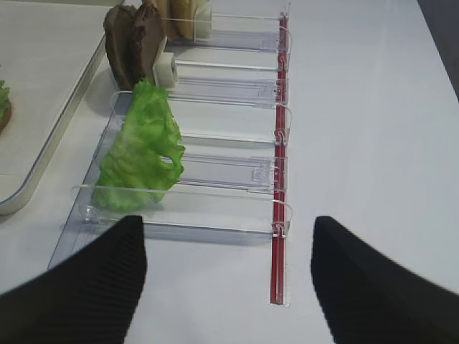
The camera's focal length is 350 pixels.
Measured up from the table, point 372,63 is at 0 millimeters.
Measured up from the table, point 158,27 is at 68 millimeters.
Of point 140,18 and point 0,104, point 140,18 is higher.
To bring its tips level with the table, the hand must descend 168 millimeters.
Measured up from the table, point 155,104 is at 87 millimeters.
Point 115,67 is 62 millimeters above the table.
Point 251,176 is 0 millimeters above the table.
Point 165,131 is 76 millimeters above the table.
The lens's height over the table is 282 millimeters.
